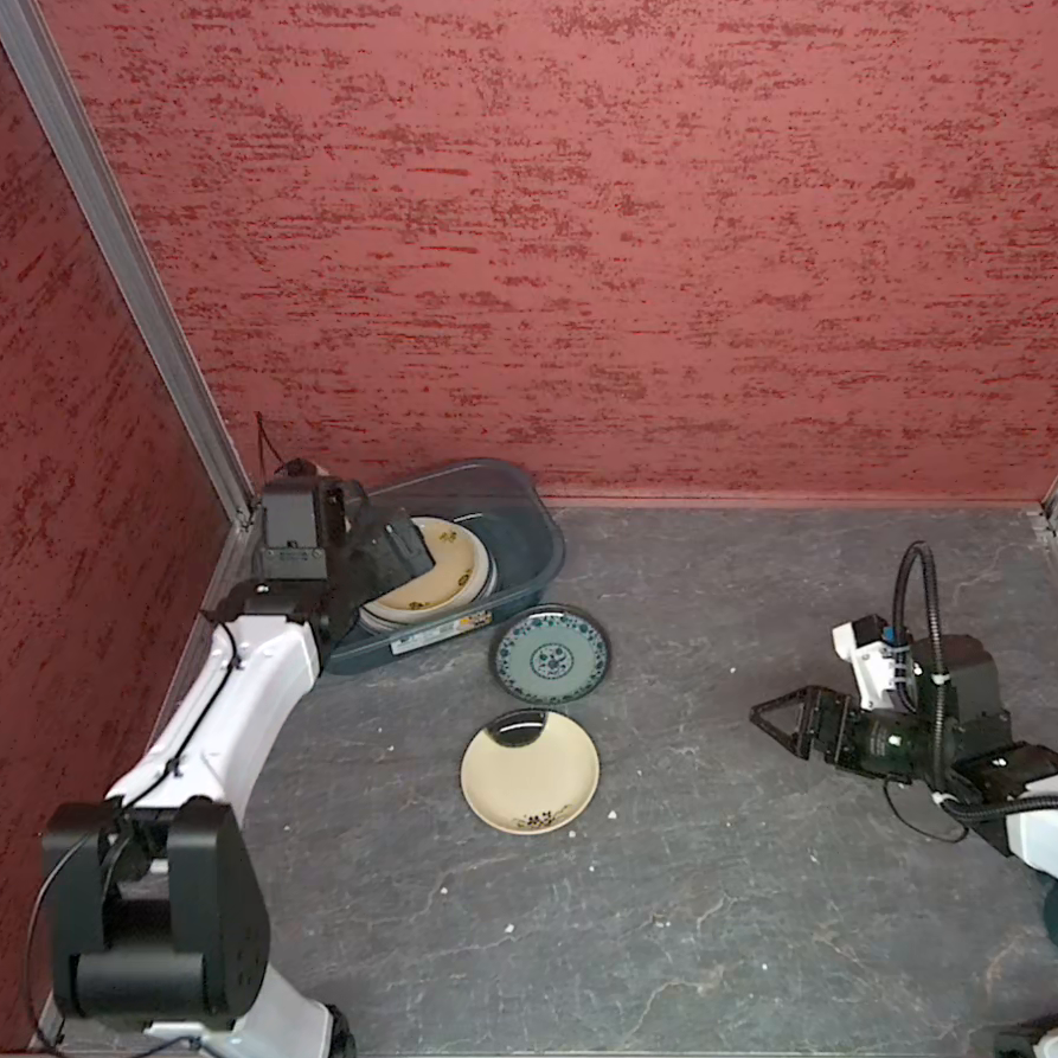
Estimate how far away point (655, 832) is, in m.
0.926
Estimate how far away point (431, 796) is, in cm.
95.2
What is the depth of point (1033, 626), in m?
1.119
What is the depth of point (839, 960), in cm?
84.4
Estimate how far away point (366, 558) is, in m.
0.794
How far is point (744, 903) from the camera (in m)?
0.882
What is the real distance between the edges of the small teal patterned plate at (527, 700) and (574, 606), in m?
0.140
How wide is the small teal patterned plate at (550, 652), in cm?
15.1
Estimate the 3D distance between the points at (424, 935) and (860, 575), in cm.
71.6
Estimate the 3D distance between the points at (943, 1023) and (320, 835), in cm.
65.3
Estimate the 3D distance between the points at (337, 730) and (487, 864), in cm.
25.0
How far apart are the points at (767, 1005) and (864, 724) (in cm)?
29.0
